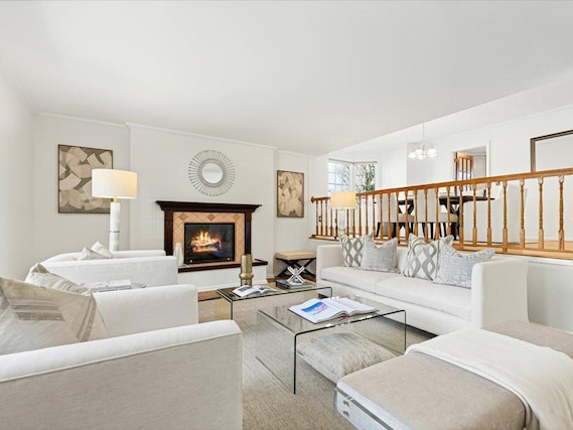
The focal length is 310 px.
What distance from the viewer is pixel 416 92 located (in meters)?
3.27

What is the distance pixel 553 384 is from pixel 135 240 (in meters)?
4.60

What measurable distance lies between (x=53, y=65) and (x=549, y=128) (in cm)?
667

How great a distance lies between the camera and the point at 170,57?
2601 millimetres

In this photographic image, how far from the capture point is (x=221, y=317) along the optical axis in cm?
323

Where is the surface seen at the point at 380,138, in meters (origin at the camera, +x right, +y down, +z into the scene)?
(1.99, -1.63, 6.47)

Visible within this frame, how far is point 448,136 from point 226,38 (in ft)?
18.4

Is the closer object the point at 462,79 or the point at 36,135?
the point at 462,79

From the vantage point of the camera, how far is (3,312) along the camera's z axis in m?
0.96

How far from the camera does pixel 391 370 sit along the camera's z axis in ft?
4.06

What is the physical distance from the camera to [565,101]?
174 inches

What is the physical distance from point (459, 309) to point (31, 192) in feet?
16.0

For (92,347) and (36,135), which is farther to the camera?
(36,135)

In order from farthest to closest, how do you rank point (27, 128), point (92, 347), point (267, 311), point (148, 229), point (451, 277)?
point (148, 229), point (27, 128), point (451, 277), point (267, 311), point (92, 347)

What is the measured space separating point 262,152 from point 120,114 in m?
2.33

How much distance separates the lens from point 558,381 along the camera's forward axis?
1145 mm

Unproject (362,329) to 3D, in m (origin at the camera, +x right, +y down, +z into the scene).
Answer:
(0.71, 1.07, 2.84)

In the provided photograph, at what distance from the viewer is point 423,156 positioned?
18.4 ft

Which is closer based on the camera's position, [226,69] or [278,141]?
[226,69]

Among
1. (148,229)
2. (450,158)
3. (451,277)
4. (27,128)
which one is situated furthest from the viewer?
(450,158)

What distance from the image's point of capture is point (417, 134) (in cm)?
627

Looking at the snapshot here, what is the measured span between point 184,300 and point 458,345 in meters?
1.44

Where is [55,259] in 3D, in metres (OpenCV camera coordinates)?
(-2.04, 0.39, 2.74)
